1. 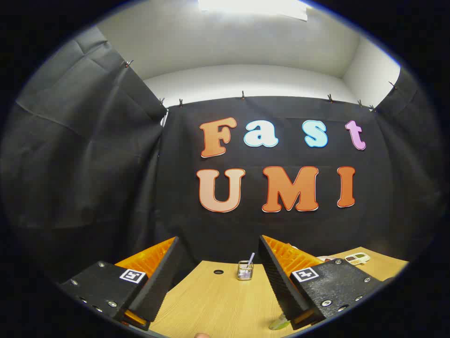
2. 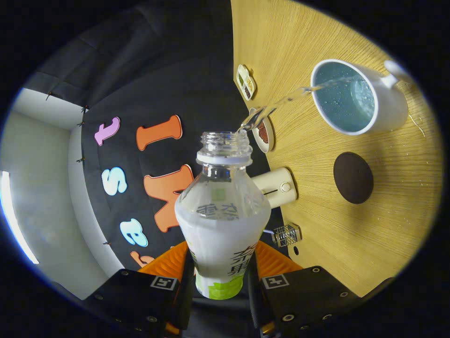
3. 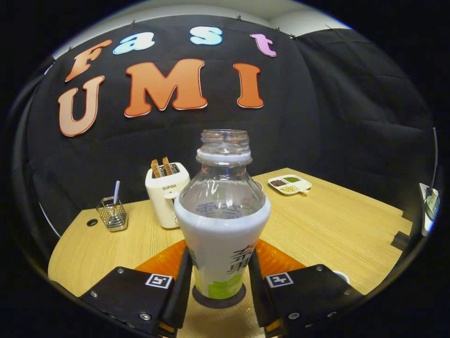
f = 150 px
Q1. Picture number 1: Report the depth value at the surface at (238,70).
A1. 1.531 meters

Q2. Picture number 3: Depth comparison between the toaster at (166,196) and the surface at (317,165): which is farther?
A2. The surface at (317,165)

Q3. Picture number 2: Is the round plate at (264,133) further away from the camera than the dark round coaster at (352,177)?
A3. Yes

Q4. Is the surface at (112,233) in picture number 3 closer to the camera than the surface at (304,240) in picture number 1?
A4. Yes

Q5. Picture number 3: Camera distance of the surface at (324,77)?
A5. 0.769 meters

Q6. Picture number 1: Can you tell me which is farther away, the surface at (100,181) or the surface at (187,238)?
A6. The surface at (187,238)

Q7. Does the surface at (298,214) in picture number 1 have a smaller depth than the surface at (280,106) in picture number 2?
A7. No

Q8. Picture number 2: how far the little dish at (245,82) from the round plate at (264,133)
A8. 0.254 meters

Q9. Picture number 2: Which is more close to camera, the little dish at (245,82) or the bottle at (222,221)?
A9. The bottle

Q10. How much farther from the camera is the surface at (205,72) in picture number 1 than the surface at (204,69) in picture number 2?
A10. 0.818 meters

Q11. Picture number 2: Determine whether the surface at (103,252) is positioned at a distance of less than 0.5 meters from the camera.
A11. No

